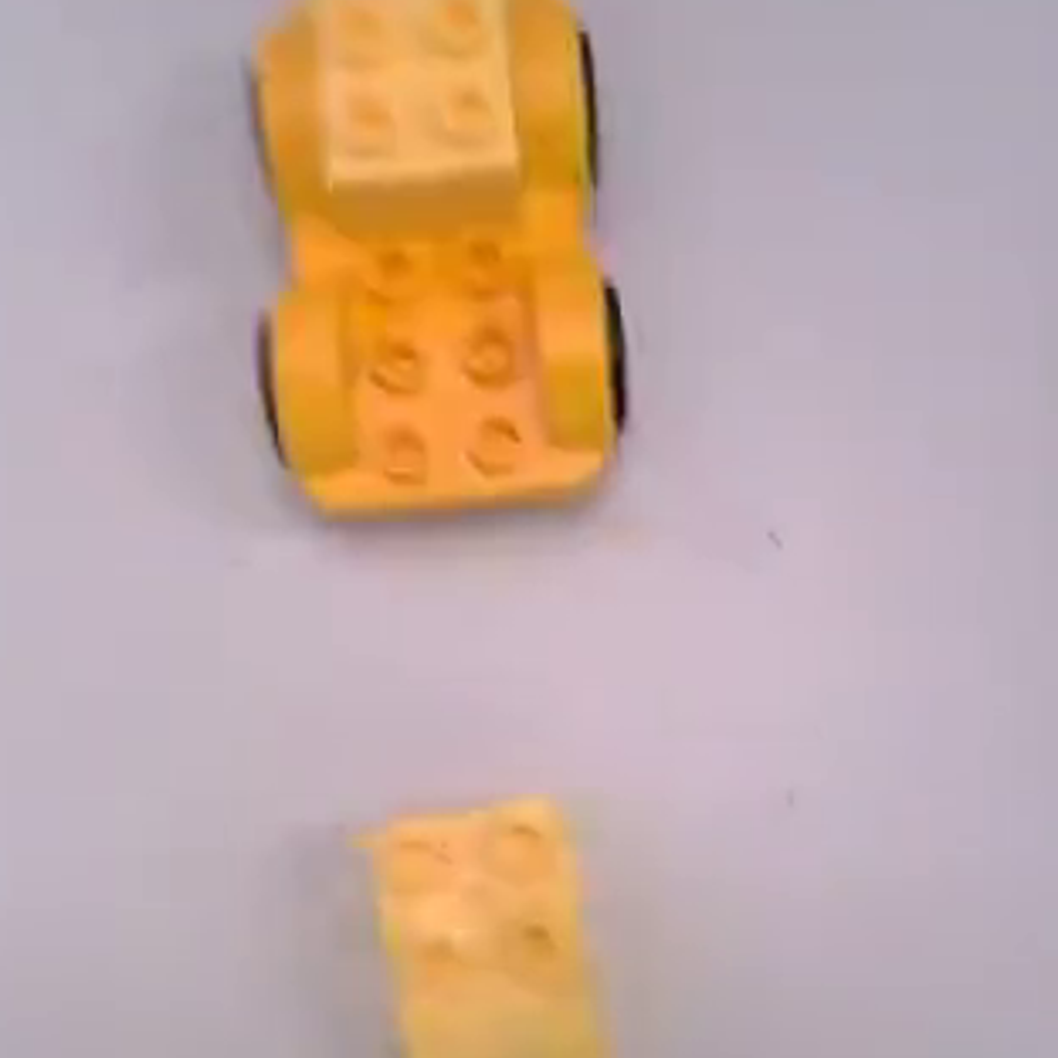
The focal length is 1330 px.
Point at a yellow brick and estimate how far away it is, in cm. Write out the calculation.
Location: (490, 951)
Endpoints: (386, 968), (586, 933)
Apparent size = sqrt((586 - 386)^2 + (968 - 933)^2) = 203 px
Actual size: about 3.3 cm
Distance = focal length * actual size / apparent size = 1330 * 3.3 / 203 = 21.6 cm
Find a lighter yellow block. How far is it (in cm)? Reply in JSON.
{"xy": [418, 83], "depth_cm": 21.5}
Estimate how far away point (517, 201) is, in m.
0.22
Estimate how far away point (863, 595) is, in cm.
24.0
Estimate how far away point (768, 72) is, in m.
0.26
